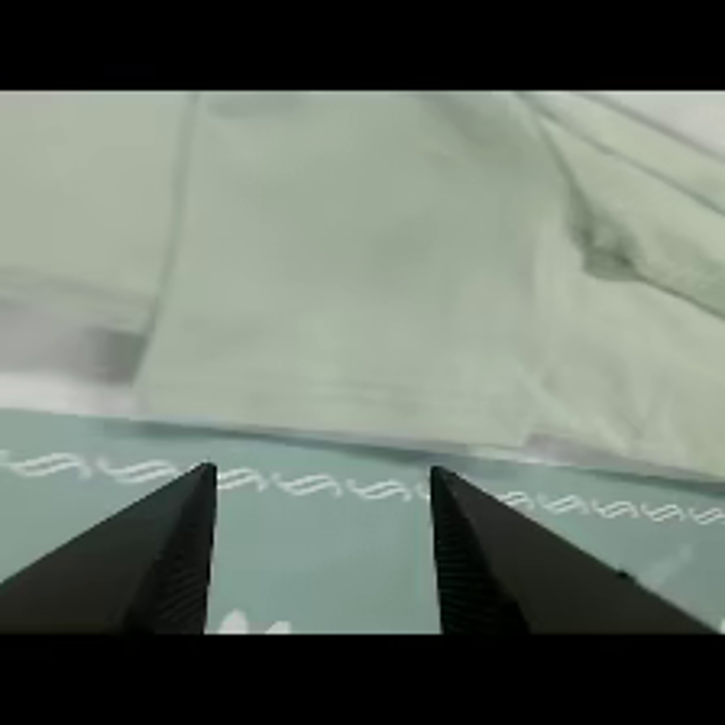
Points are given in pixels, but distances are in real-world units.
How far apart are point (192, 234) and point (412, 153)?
0.340 ft

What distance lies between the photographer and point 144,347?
11.51 inches

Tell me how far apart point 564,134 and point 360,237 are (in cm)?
11.9

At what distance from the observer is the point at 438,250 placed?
0.34 metres

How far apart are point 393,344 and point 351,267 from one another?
0.04 meters

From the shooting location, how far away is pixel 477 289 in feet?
1.16

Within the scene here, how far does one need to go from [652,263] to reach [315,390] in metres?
0.19

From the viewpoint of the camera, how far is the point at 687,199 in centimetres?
40.2

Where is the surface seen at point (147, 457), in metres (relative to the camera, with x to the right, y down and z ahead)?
(-0.072, 0.032, 0.295)

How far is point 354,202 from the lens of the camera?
0.32 metres

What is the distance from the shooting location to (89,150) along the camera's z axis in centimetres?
28.0

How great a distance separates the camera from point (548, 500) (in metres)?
0.38

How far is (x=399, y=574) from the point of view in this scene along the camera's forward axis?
34.5 cm

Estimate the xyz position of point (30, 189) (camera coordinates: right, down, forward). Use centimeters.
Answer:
(-10.8, -6.5, 27.2)

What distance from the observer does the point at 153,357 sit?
0.965ft

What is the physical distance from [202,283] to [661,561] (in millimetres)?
285

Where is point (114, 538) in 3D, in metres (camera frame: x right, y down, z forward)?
(-0.026, 0.019, 0.091)

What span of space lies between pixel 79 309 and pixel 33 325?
1.7cm
